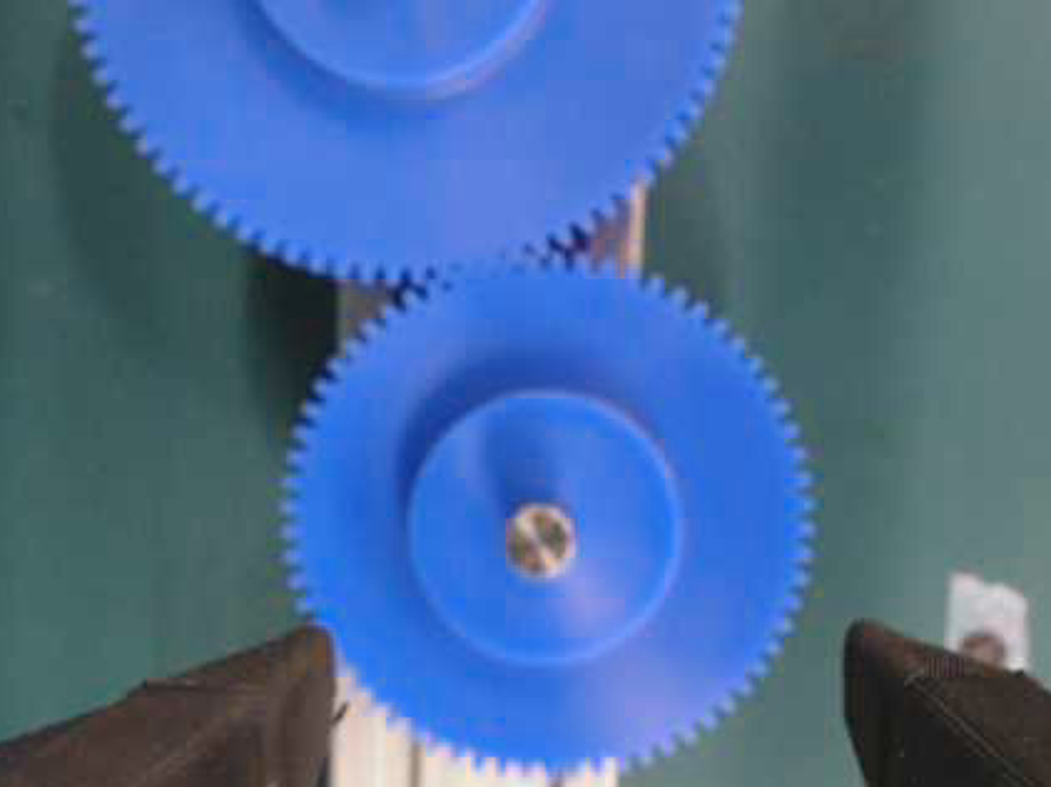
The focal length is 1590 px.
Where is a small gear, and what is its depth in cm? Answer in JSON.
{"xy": [546, 509], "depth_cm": 28.1}
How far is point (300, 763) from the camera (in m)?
0.152
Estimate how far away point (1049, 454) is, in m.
0.361
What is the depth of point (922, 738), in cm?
13.3
